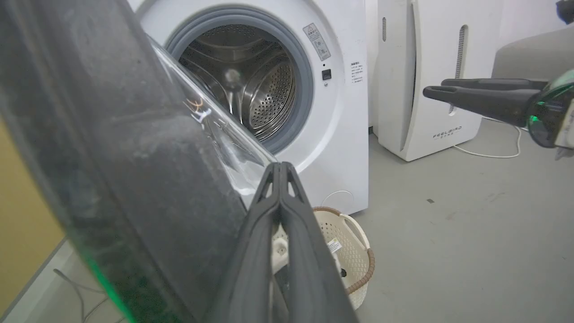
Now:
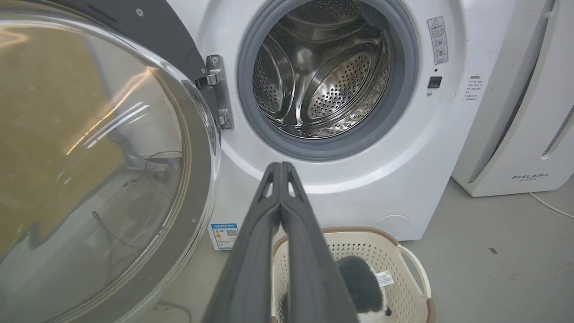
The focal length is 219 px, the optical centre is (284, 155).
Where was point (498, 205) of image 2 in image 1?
[430, 163]
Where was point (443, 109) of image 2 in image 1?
[341, 94]
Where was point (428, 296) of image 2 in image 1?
[368, 247]
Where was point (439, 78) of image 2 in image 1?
[329, 70]
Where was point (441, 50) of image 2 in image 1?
[322, 48]
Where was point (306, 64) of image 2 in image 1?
[235, 82]
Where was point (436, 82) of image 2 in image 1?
[327, 74]
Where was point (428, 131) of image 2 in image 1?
[336, 114]
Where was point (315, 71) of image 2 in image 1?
[244, 86]
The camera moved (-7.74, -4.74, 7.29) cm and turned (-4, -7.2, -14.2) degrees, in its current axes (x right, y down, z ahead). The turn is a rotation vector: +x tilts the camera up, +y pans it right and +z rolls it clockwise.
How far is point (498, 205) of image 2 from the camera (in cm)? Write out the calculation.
In image 1: (430, 163)
Lens distortion: too large to triangulate
Depth by eye ≈ 74.9 cm
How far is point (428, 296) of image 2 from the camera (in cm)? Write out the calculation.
In image 1: (368, 247)
Lens distortion: too large to triangulate
Depth by eye ≈ 37.8 cm
